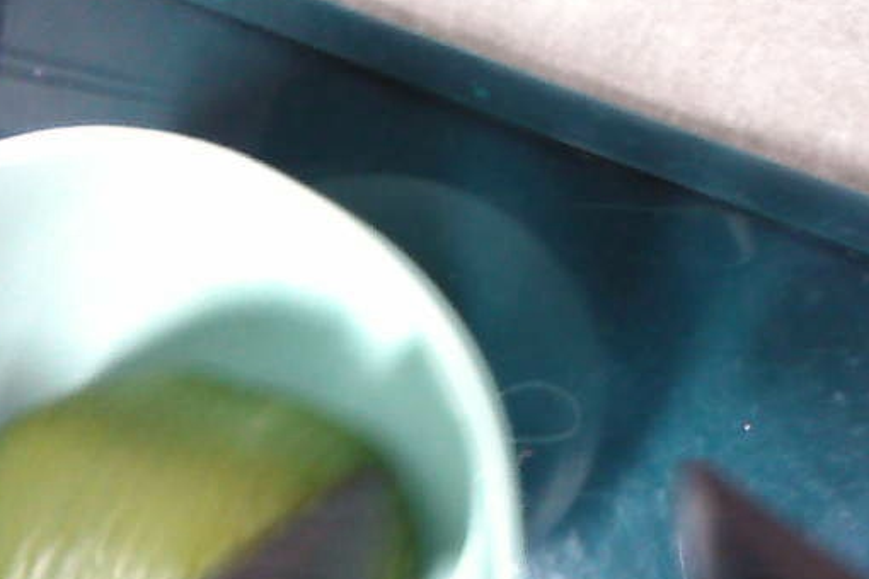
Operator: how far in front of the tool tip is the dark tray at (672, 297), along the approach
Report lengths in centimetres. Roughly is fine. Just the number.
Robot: 3
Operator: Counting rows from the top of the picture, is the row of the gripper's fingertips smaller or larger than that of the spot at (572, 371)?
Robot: Larger.
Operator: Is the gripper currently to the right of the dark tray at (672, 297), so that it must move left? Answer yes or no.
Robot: No.
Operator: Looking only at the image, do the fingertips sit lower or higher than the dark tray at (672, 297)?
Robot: Lower.
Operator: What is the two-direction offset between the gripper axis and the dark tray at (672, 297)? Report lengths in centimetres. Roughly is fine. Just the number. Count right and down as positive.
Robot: (3, -2)
